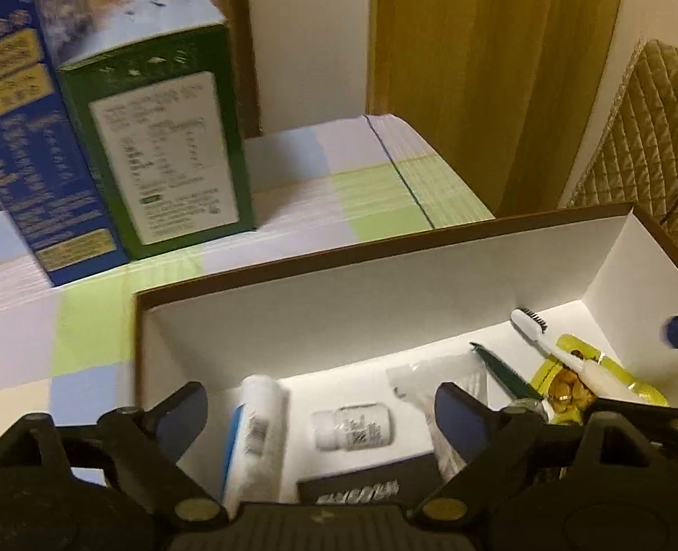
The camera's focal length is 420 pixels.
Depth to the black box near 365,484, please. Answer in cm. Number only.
20.3
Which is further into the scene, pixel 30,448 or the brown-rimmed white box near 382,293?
brown-rimmed white box near 382,293
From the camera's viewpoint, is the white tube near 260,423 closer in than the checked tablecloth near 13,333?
yes
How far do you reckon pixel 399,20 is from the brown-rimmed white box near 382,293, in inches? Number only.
15.3
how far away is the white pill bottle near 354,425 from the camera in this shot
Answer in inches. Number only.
9.9
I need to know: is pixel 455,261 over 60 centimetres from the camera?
no
